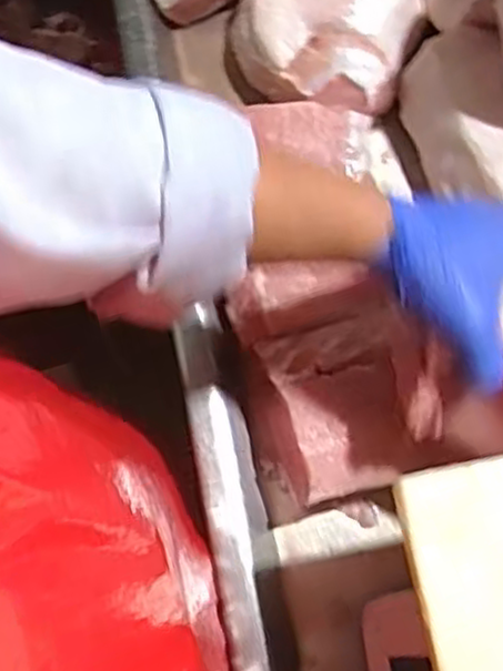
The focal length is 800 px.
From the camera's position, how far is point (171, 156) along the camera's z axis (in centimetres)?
36.9

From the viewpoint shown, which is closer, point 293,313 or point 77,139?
point 77,139

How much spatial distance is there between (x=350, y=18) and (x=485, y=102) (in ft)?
0.428

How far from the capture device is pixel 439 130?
1.960ft

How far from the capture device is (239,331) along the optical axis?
1.914 ft

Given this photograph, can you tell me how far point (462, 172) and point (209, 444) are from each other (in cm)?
27.2

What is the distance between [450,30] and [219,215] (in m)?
0.345

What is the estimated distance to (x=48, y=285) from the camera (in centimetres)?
37.1

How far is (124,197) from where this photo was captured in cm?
35.8

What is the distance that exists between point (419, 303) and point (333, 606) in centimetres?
25.4

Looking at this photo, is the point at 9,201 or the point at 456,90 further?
the point at 456,90

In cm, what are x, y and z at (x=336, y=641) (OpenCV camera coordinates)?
(5.9, 20.7, 56.1)

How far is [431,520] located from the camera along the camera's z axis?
15.34 inches

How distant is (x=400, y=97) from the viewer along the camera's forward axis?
630 mm

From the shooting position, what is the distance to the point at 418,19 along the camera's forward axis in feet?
2.058

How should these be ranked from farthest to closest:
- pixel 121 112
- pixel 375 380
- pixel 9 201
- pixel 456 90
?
pixel 456 90 → pixel 375 380 → pixel 121 112 → pixel 9 201

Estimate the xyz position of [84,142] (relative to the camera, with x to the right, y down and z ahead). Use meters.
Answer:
(-0.074, -0.086, 0.354)

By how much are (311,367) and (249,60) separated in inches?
10.38

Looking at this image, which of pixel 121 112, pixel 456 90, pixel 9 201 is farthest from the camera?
pixel 456 90

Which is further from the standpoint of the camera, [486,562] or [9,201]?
[486,562]

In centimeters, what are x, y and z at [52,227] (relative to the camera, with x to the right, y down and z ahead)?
(-8.2, -4.5, 33.3)

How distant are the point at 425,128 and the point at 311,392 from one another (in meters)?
0.230

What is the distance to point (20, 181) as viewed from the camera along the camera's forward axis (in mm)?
327
